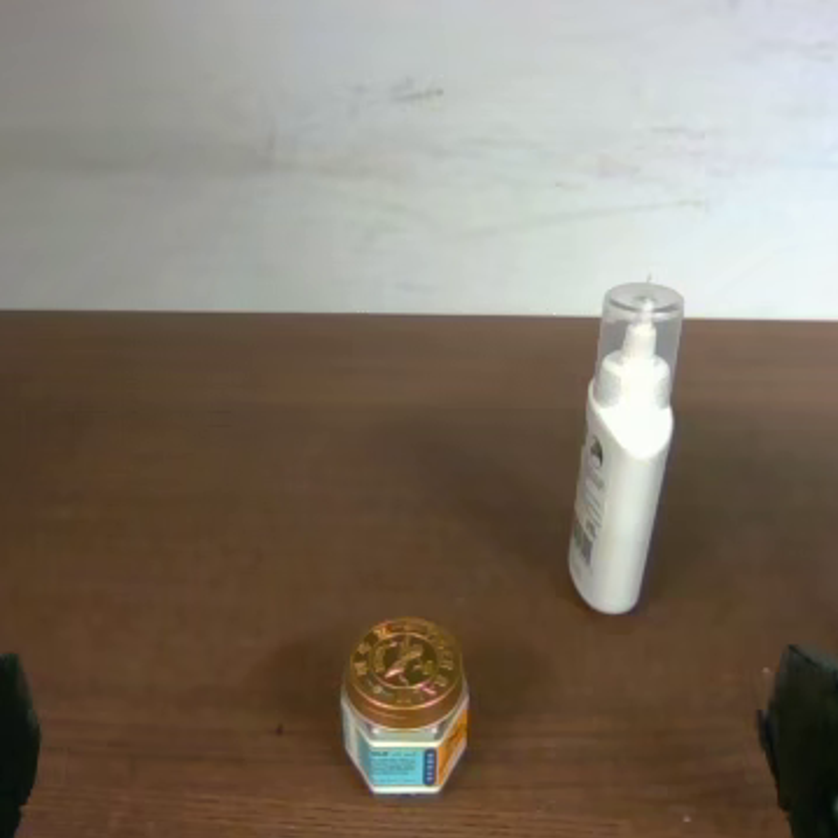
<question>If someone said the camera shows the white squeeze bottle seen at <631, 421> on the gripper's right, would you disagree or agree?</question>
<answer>agree</answer>
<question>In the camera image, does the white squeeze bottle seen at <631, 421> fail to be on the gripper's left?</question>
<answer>yes</answer>
